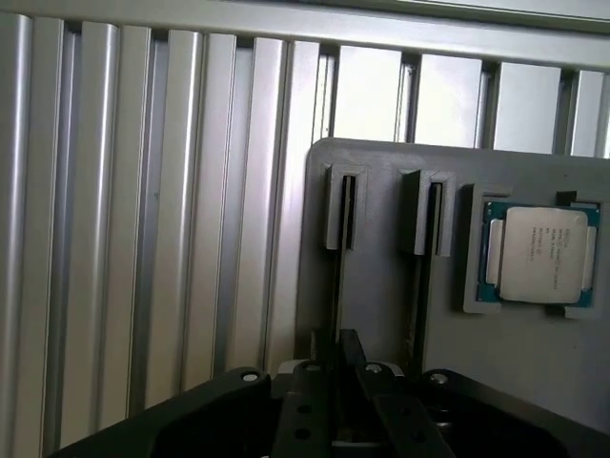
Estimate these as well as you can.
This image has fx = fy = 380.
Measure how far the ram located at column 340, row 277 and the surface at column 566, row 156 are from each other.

That's roughly 12.6 centimeters.

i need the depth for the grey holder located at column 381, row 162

Roughly 17.6 centimeters from the viewpoint.

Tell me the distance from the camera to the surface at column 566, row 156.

The depth is 17.9 centimeters.

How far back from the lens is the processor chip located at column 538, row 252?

The camera is 16.5 centimeters from the processor chip located at column 538, row 252.

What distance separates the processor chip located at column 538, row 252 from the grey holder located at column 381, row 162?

Roughly 8.0 centimeters in a straight line.

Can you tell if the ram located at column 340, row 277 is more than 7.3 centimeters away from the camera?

Yes

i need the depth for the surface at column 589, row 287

The camera is 16.9 centimeters from the surface at column 589, row 287.

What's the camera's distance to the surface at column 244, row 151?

18.3 centimeters from the camera.

